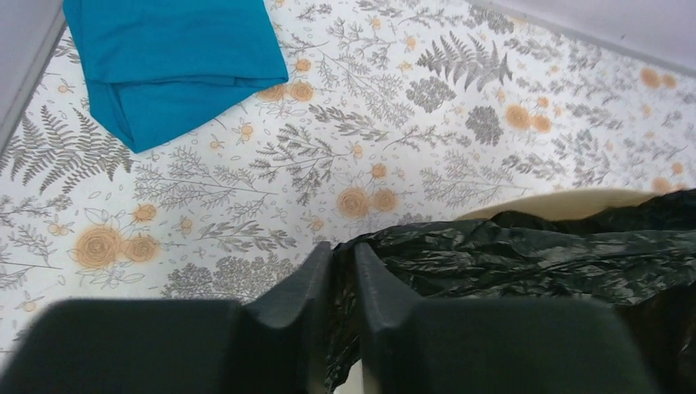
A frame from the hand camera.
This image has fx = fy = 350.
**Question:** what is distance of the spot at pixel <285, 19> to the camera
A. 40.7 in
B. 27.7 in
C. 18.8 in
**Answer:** C

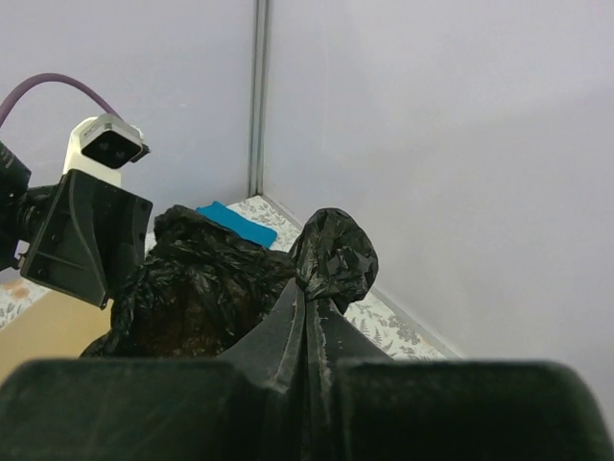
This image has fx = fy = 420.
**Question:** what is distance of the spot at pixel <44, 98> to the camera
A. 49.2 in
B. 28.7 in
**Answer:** B

